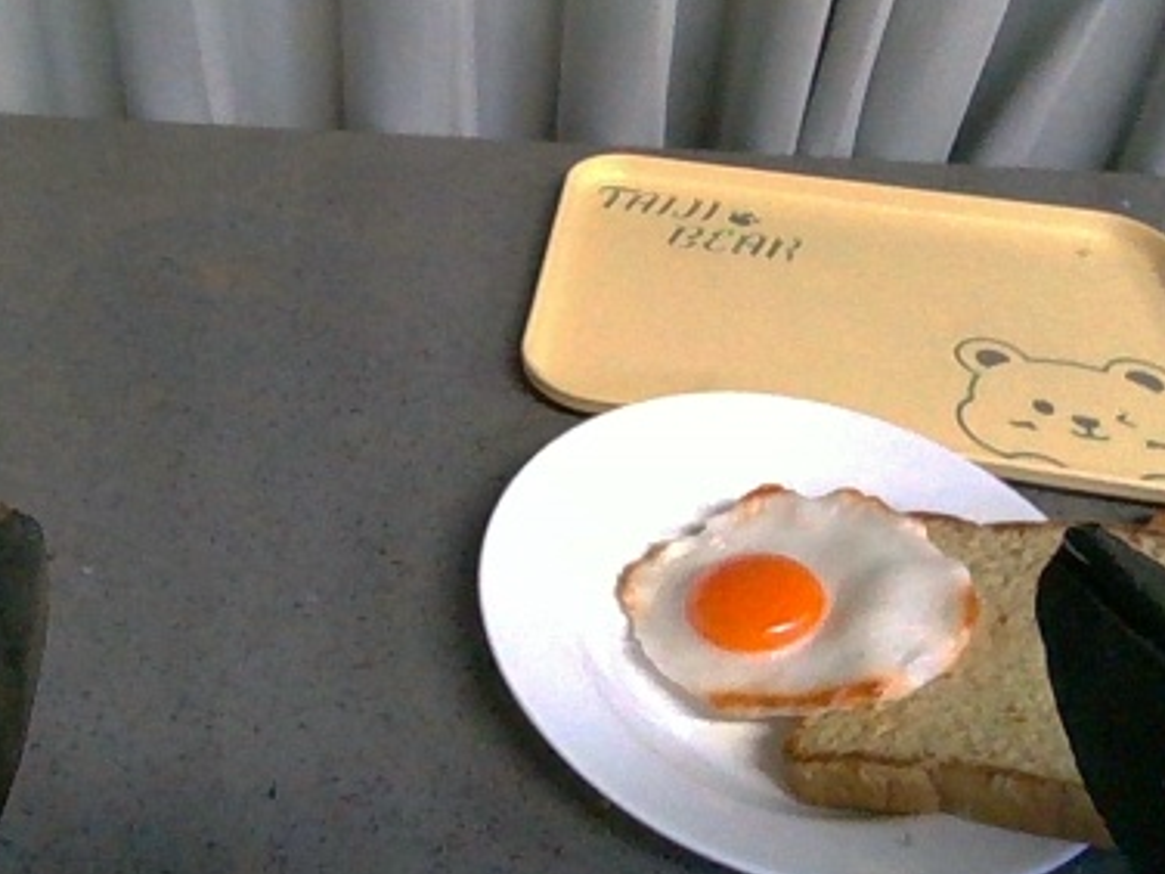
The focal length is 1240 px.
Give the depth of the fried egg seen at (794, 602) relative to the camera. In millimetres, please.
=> approx. 387mm
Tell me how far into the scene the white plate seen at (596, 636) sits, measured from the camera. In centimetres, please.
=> approx. 40.0cm
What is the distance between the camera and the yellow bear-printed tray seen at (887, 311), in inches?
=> approx. 22.8in
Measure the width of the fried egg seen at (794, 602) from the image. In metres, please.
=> approx. 0.105m
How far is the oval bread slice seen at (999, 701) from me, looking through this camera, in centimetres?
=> approx. 33.8cm
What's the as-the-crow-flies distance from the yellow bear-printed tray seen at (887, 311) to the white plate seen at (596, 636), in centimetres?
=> approx. 26.4cm
